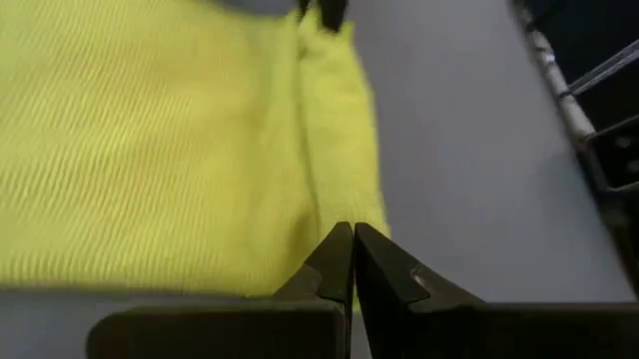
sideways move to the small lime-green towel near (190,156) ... 68 mm left.
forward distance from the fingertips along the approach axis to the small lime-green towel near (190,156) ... 39 mm.
